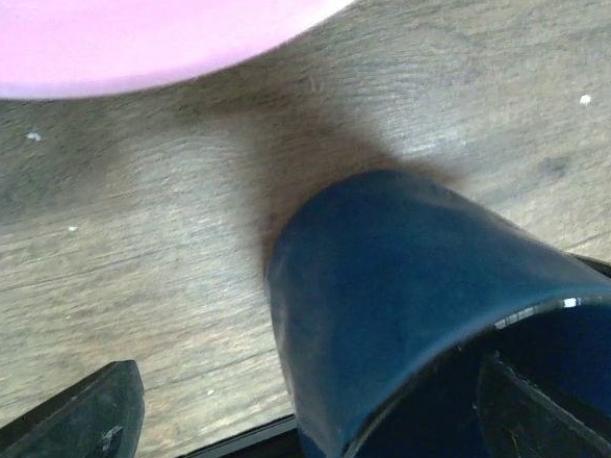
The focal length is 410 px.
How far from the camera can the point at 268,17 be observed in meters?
0.072

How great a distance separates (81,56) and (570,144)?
0.583ft

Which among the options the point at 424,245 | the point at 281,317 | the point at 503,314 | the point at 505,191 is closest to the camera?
the point at 503,314

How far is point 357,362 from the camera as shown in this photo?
0.267ft

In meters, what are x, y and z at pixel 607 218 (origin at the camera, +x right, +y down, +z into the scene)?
(0.145, -0.005, 0.193)

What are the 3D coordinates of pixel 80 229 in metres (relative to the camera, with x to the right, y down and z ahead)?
(-0.072, 0.000, 0.130)

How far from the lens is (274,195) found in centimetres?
14.3

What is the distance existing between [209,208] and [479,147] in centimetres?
10.4

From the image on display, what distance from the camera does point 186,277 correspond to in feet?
0.486

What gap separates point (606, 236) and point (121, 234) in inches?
8.65

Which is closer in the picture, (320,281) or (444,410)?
(320,281)

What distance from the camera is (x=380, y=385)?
0.245 ft

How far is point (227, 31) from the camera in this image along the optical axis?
7.1 cm

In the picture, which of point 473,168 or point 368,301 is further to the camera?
point 473,168

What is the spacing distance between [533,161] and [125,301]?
0.168m

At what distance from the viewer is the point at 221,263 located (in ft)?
0.489

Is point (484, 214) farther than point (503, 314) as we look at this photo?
Yes

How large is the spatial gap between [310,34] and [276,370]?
0.135 m

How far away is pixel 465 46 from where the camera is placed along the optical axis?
13.7 centimetres

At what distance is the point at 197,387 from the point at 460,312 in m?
0.135

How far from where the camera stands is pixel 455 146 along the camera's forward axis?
15.3 cm

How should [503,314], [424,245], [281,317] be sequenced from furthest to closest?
[281,317] → [424,245] → [503,314]

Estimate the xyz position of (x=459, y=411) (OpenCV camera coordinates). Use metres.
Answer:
(0.053, 0.063, 0.137)
